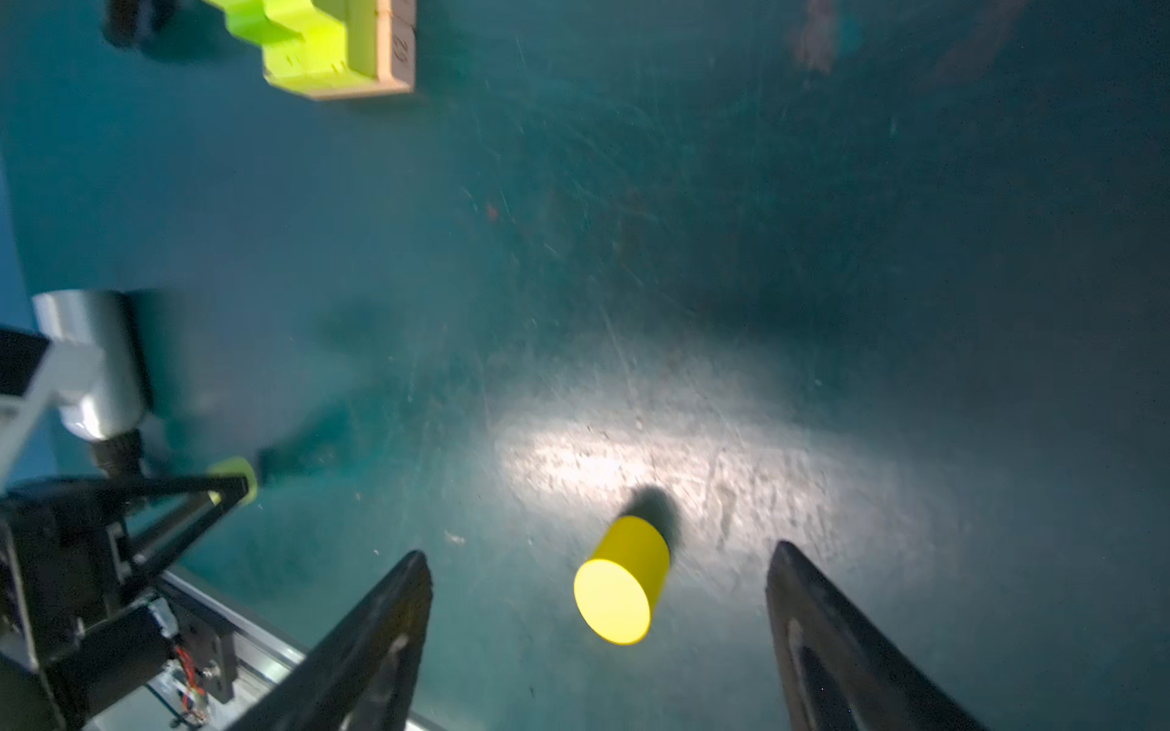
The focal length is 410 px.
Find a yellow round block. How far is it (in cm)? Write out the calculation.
Location: (619, 582)
Edges: (582, 565), (659, 591)
Size in the image = sqrt((659 - 582)^2 + (591 - 565)^2) = 81 px
Physical size ≈ 3.0 cm
Depth = focal length * physical size / size in the image = 410 * 3.0 / 81 = 15.2 cm
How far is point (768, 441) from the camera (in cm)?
15.0
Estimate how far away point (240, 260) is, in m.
0.280
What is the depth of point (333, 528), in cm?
27.2
